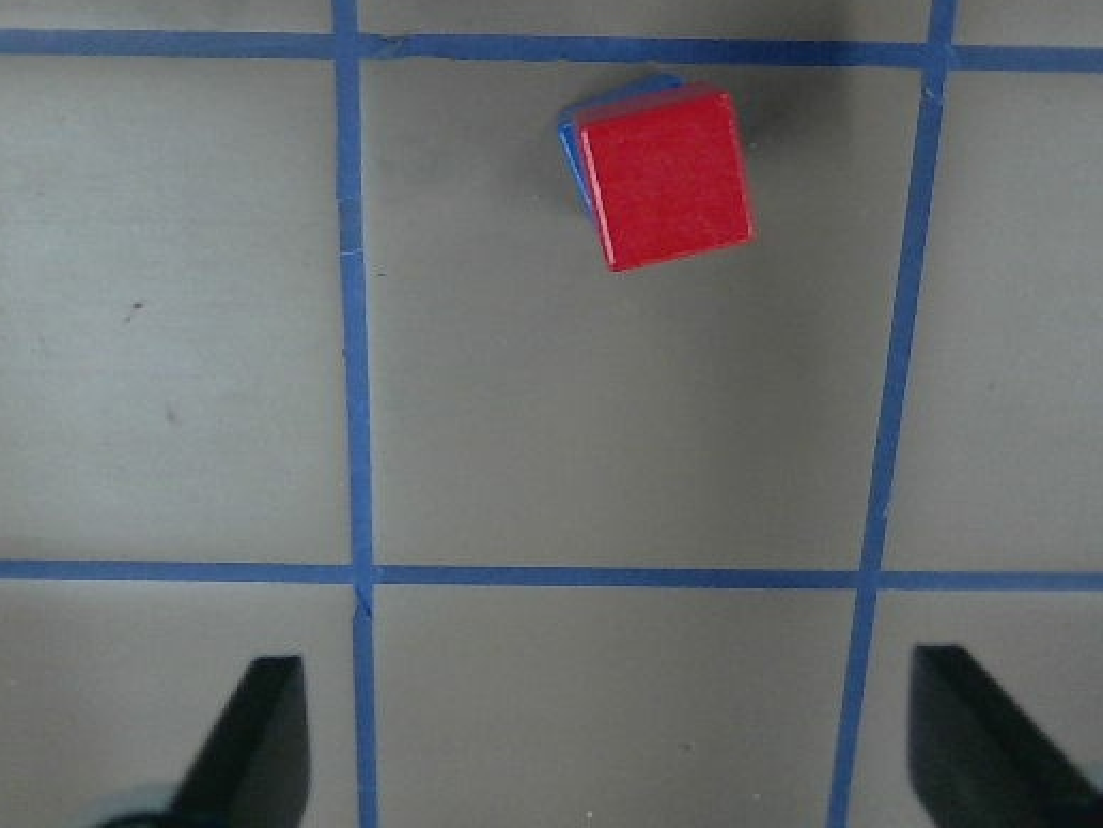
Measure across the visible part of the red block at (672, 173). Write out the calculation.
True span ≈ 4.9 cm
Edge pixels: (591, 192), (741, 157)
Span in pixels = sqrt((741 - 591)^2 + (192 - 157)^2) = 154 px
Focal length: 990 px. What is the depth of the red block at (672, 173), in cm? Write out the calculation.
Depth = focal length * true span / span in pixels = 990 * 4.9 / 154 = 31.5 cm
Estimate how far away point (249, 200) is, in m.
0.414
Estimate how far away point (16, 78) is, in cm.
39.9
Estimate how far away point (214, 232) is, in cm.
41.8
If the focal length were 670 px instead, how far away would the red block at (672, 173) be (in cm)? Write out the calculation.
Depth = focal length * true span / span in pixels = 670 * 4.9 / 154 = 21.3 cm
